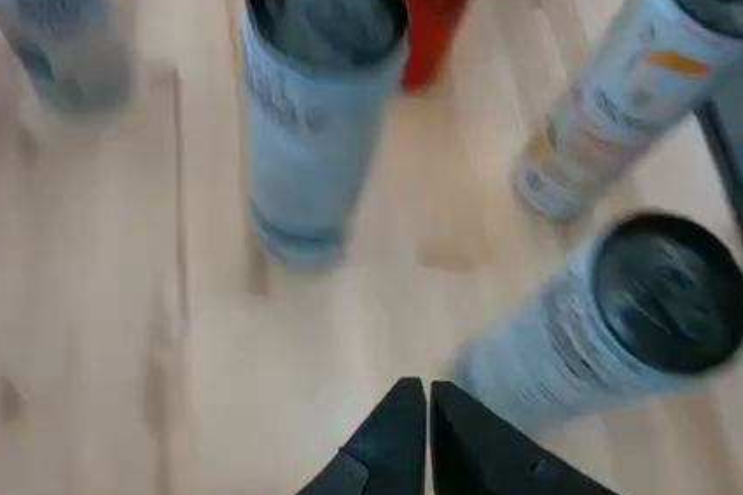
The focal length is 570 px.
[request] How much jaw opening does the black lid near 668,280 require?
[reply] about 50 mm
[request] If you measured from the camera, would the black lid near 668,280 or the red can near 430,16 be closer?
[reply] the black lid
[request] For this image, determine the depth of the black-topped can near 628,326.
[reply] about 167 mm
